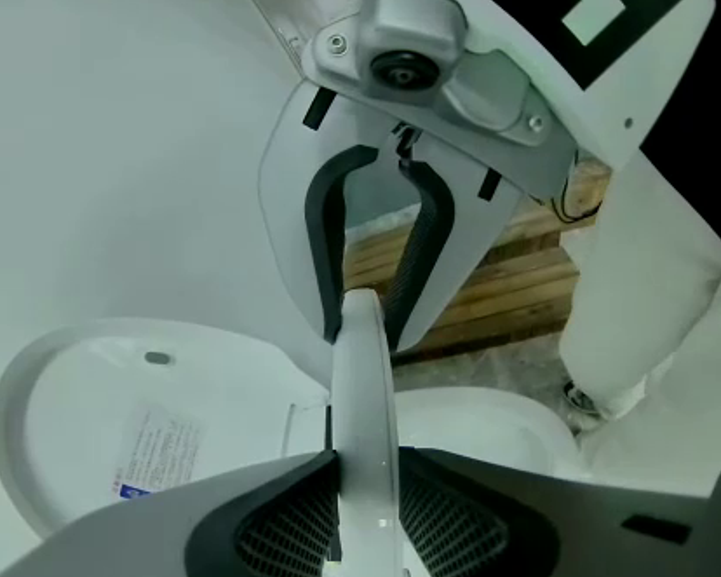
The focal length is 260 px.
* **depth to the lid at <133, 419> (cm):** 27
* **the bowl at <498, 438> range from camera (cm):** 52
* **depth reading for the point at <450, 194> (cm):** 9
